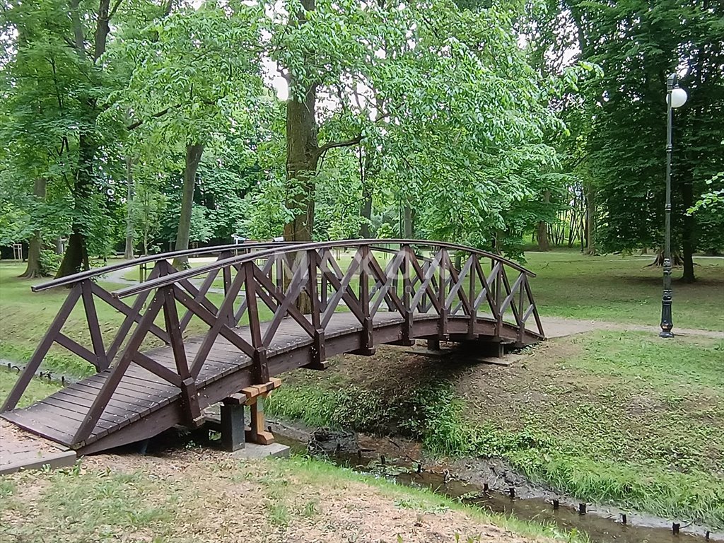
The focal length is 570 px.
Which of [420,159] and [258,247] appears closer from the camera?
[258,247]

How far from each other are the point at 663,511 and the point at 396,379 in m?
4.45

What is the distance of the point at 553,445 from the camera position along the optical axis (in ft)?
24.3

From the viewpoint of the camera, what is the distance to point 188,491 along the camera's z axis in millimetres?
4012

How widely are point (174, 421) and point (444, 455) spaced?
4075 millimetres

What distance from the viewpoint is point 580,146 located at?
1944 cm

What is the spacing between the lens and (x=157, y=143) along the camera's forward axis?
1211cm

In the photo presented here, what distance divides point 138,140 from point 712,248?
15744mm

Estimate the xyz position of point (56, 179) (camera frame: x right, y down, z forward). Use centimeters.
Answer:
(-918, -275, 1719)

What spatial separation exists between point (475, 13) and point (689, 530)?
971 centimetres

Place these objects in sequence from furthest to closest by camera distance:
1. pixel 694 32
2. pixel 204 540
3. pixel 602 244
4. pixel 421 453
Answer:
pixel 602 244 → pixel 694 32 → pixel 421 453 → pixel 204 540

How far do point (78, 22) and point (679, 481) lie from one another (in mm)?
18735

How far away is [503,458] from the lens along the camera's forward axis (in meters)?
7.49

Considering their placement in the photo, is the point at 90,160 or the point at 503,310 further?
the point at 90,160

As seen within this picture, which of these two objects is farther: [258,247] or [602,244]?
[602,244]

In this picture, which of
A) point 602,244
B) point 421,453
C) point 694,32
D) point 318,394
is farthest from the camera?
point 602,244

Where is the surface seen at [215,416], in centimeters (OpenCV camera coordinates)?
(-190, 188, 741)

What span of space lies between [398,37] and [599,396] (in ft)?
20.0

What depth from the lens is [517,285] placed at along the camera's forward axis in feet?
33.2

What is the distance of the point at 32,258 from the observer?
75.3 ft

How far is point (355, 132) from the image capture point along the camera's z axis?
10.7 meters

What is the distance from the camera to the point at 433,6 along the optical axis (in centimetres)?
995

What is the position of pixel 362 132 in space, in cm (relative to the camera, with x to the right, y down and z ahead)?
(1, -231, 952)
